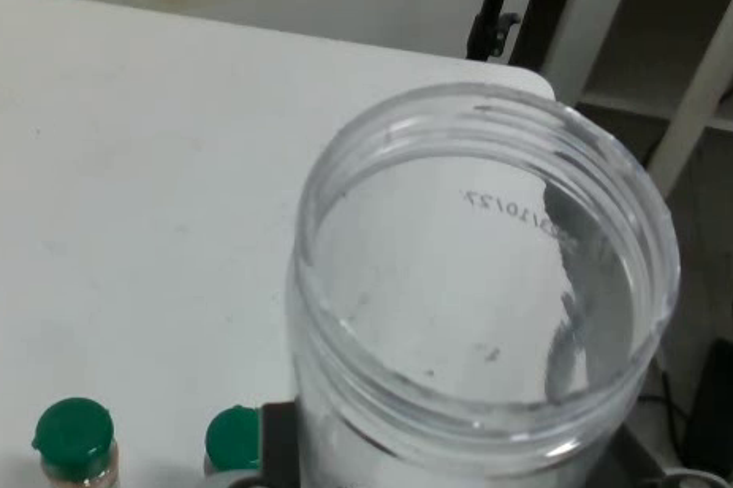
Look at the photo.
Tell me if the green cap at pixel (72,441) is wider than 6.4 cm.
No

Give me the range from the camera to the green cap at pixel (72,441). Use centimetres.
45.2 cm

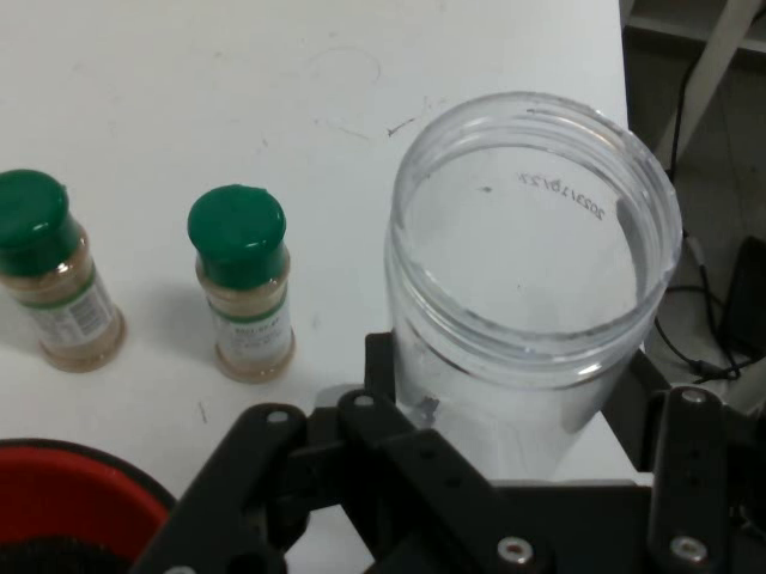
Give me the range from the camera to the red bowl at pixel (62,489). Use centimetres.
26.4 cm

